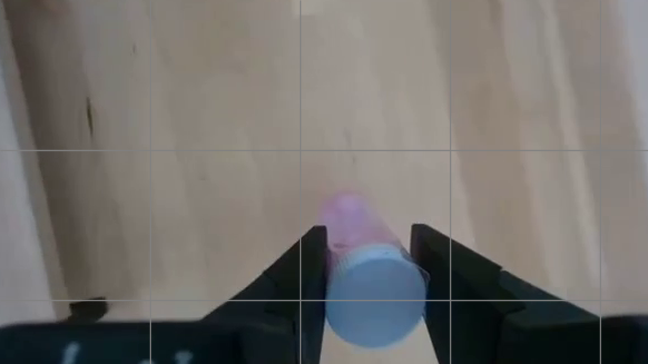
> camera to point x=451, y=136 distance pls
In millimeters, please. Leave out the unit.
255
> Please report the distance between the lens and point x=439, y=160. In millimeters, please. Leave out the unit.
255
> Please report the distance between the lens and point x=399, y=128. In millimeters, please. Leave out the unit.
253
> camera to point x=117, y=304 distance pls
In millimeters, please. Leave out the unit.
243
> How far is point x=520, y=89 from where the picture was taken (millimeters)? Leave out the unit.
257
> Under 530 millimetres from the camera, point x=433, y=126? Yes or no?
yes
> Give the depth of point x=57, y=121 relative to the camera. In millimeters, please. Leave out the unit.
240
